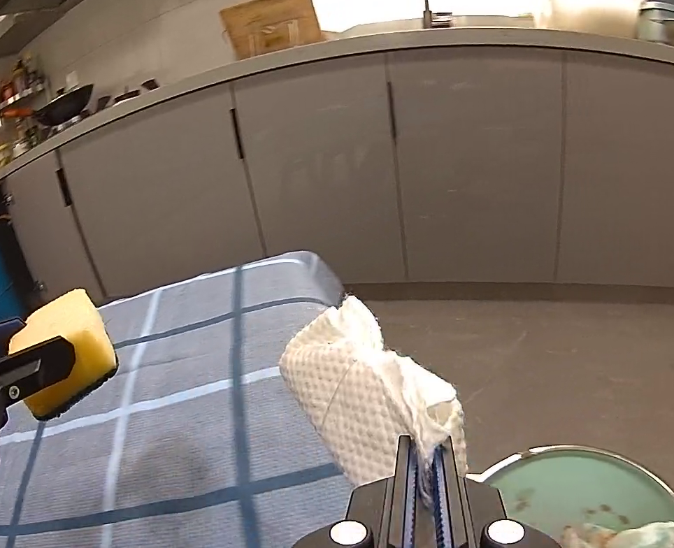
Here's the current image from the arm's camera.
<question>What's the straight distance from the crumpled white paper towel located at [361, 398] over to point [294, 225] in mm?</question>
<answer>1144 mm</answer>
<question>How far into the scene is the crumpled white paper towel located at [361, 398], counting from the camera in mm?</question>
<answer>131 mm</answer>
<question>whats closer to the camera point [647, 354] or point [120, 414]</question>
<answer>Point [120, 414]</answer>
<question>For this image, determine the depth of point [148, 177]. (Unit: mm)</question>
<answer>1301 mm</answer>
<question>How far is point [250, 509] from where the picture was taken in mm?</question>
<answer>215 mm</answer>
<question>Who's closer to the camera, point [393, 316] or point [603, 83]?</question>
<answer>Point [603, 83]</answer>
<question>Kindly provide the distance between point [120, 414] and point [393, 316]. (Unit: mm)</question>
<answer>996 mm</answer>
